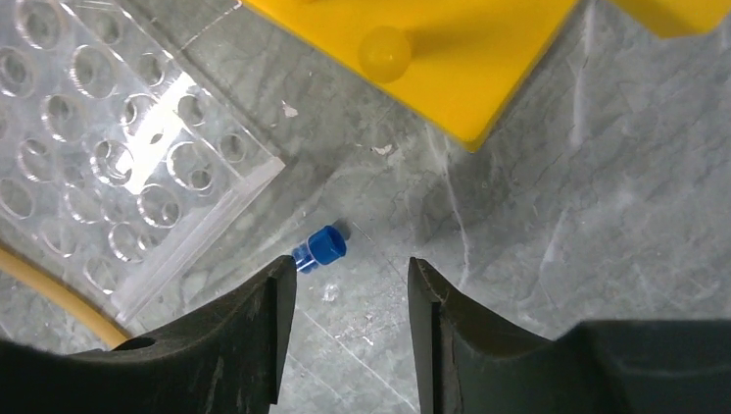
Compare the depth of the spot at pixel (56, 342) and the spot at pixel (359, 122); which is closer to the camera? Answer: spot at pixel (359, 122)
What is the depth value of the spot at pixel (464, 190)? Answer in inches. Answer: 6.0
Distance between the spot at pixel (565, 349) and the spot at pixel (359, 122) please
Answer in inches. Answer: 4.8
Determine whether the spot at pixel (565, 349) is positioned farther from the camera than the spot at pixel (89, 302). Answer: No.
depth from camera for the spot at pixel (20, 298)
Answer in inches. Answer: 8.0
